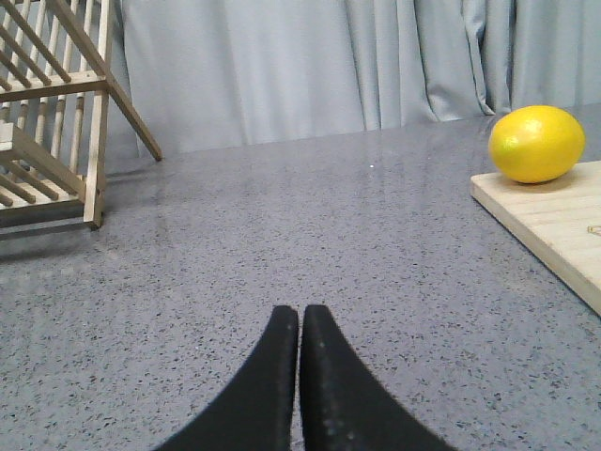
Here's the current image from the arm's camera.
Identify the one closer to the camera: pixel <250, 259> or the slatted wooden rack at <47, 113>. pixel <250, 259>
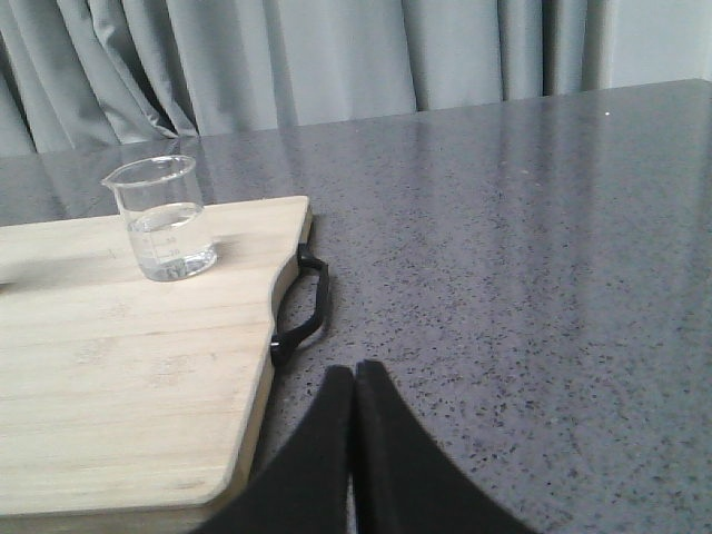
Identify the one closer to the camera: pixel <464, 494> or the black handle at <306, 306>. pixel <464, 494>
